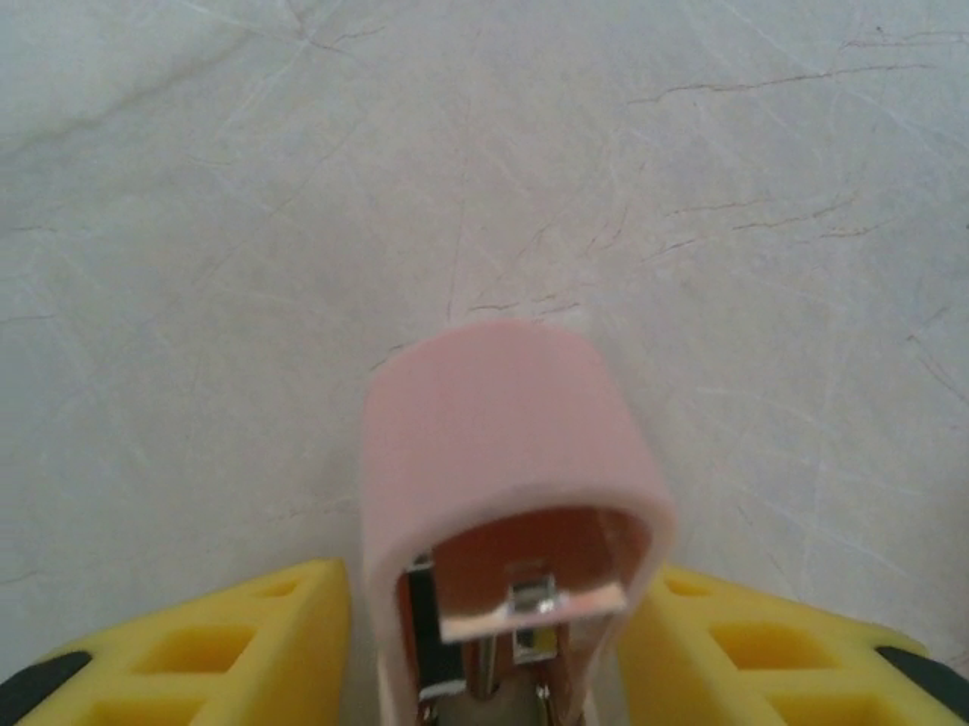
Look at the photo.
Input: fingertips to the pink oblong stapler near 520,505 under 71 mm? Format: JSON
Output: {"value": true}
